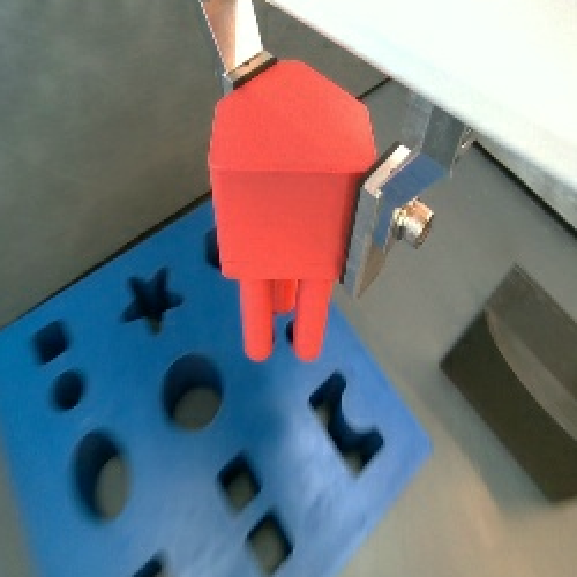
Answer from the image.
Which of the surface at 38,211 and the surface at 331,151 is at the front, depth-wise?
(A) the surface at 331,151
(B) the surface at 38,211
Answer: A
Check whether the surface at 308,132 lies at a greater depth than the surface at 165,155.
(A) No
(B) Yes
Answer: A
In terms of distance to the camera, which is greater: the surface at 497,476 or the surface at 132,342?
(A) the surface at 132,342
(B) the surface at 497,476
Answer: B
